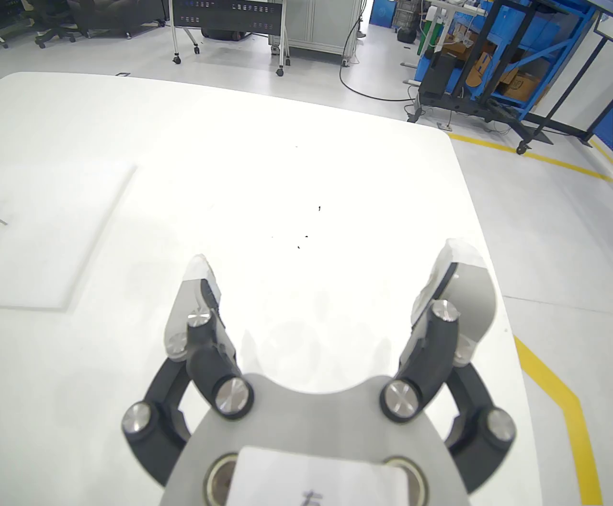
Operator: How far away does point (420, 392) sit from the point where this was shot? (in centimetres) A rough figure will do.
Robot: The camera is 6cm from point (420, 392).
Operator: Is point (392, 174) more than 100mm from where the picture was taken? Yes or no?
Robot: yes
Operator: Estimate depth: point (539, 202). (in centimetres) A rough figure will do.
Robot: Around 148cm.
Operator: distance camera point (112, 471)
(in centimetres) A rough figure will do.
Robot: Maybe 13cm.
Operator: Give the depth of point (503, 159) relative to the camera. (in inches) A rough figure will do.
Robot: The camera is 69in from point (503, 159).
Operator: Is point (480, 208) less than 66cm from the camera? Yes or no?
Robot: no
